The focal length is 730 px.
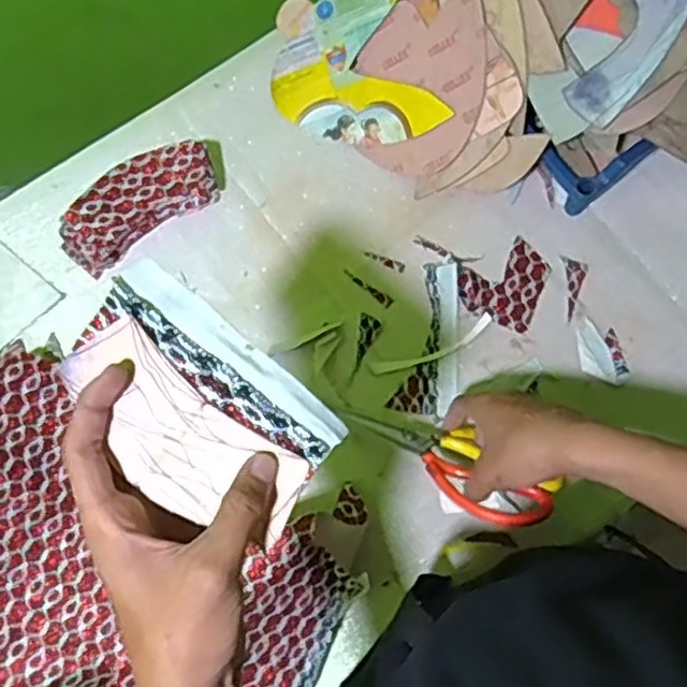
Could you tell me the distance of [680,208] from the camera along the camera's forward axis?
29.18 inches

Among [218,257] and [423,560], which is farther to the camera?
[218,257]

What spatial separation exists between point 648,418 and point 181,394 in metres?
0.490

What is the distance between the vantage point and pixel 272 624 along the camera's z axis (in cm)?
58.3

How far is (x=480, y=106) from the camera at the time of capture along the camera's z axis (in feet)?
2.257

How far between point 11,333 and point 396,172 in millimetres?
402

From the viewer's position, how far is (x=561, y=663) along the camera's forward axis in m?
0.334

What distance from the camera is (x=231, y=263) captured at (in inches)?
28.24

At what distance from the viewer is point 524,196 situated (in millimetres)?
742

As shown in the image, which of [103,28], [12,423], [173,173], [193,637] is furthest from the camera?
[103,28]

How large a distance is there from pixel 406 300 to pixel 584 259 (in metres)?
0.182

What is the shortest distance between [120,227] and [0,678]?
0.394 meters

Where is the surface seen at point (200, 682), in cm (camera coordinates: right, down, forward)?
(-6.3, 14.8, 32.1)

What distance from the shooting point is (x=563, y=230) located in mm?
731

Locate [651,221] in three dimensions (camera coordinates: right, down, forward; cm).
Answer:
(30.8, -12.2, 73.5)

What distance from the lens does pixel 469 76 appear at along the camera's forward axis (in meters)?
0.685

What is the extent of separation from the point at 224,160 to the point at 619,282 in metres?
0.412

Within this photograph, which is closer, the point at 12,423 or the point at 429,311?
the point at 12,423

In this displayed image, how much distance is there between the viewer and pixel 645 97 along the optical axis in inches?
25.34

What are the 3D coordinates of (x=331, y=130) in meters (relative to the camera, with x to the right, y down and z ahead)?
(-0.013, -0.217, 0.749)

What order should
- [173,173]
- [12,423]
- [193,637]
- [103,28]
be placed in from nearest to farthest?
[193,637] → [12,423] → [173,173] → [103,28]

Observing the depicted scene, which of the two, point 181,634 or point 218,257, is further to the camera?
point 218,257

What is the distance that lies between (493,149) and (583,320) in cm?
18.5
